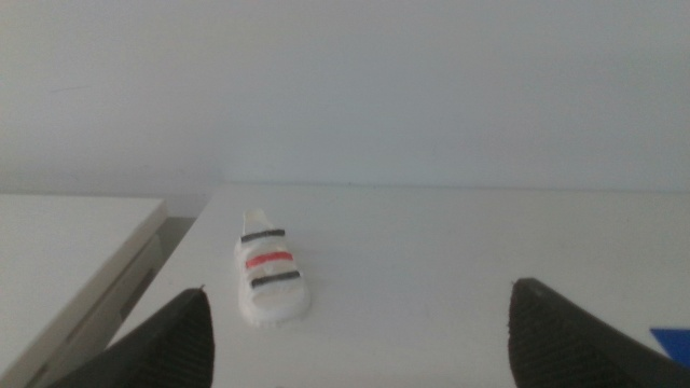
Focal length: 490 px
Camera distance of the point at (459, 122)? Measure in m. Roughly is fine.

The estimated depth of the point at (459, 122) from the camera is 0.61 m.

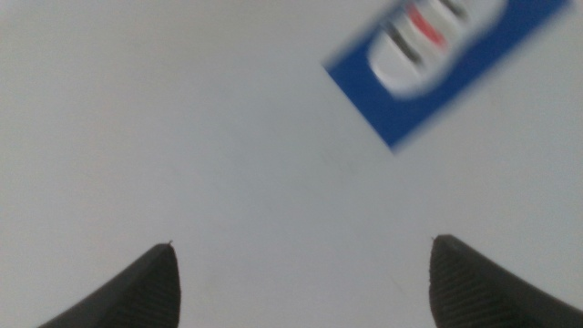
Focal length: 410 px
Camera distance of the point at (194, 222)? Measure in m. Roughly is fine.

The estimated depth of the point at (194, 222) from the camera is 0.39 m.

